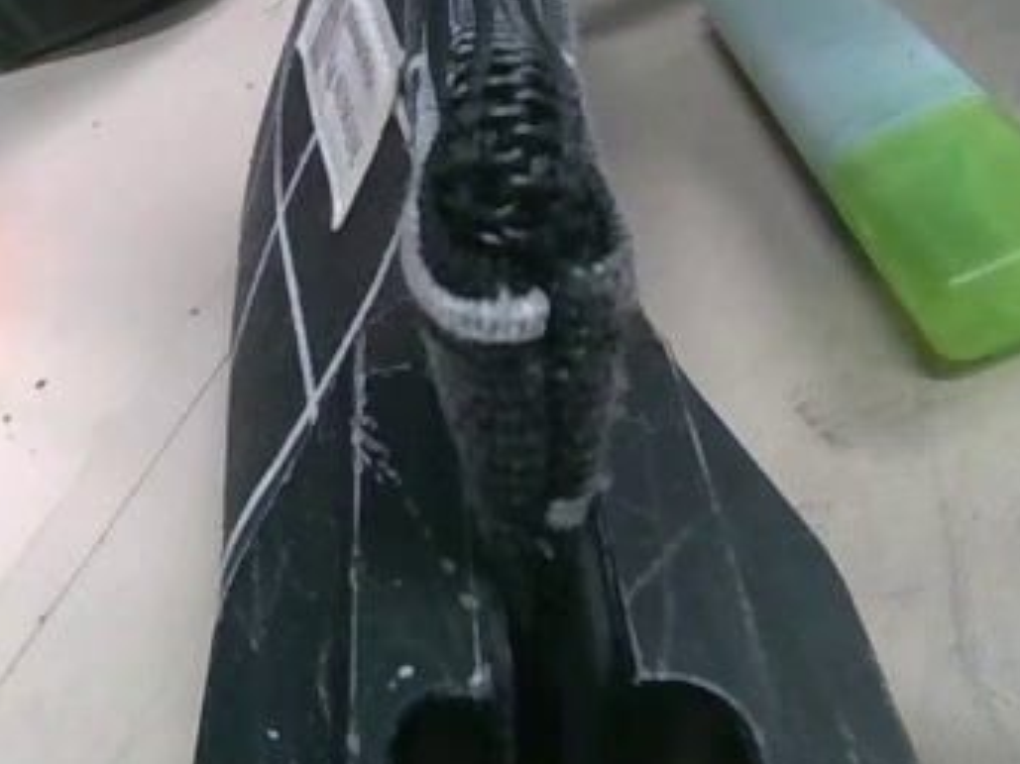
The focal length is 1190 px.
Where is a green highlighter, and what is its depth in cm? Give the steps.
Pixel: (988, 242)
Endpoints: (828, 193), (977, 90)
Span in the image = sqrt((977 - 828)^2 + (193 - 90)^2) = 181 px
Actual span: about 2.4 cm
Depth = focal length * actual span / span in the image = 1190 * 2.4 / 181 = 15.8 cm
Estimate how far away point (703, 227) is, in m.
0.192
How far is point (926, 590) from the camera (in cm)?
13.1
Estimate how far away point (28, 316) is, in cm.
30.5
